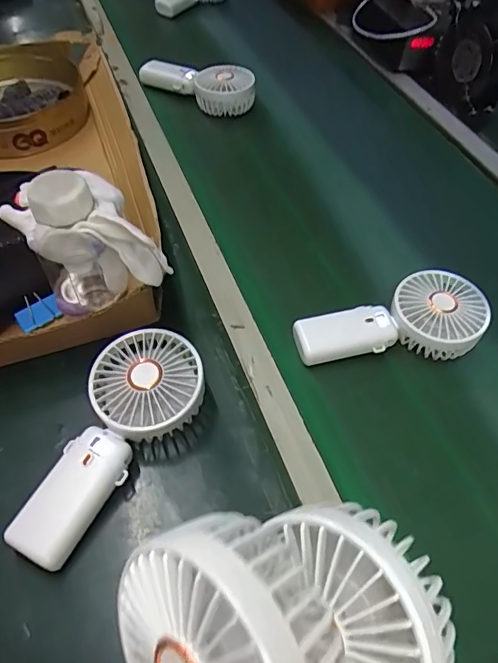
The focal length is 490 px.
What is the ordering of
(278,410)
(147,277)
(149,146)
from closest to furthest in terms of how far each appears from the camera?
1. (147,277)
2. (278,410)
3. (149,146)

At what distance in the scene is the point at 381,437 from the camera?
0.46 metres

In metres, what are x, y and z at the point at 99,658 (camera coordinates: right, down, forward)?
(-0.098, 0.214, 0.326)

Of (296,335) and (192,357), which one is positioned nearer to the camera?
(192,357)

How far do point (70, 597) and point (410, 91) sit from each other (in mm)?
799

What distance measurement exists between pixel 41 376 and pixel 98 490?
13.4cm

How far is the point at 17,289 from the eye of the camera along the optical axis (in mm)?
440

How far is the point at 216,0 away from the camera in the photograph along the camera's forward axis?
3.068 ft

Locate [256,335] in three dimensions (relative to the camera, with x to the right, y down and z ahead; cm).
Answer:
(0.8, 0.4, 47.1)

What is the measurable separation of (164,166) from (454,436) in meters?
0.49

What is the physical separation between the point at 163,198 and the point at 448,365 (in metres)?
0.38

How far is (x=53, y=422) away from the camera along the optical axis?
1.331 ft

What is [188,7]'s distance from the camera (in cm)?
92.6

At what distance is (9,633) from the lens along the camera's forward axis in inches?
12.58

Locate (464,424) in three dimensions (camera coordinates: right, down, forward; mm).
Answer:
(197, 85, 446)

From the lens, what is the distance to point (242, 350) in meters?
0.46

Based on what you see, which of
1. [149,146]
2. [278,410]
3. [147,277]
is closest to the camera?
[147,277]

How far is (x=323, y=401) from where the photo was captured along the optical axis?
1.519 feet

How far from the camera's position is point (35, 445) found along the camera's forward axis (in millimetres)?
393

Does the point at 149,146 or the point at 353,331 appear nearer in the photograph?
the point at 353,331

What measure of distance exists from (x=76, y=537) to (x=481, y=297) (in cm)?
40.7

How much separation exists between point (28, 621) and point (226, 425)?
18.4 cm
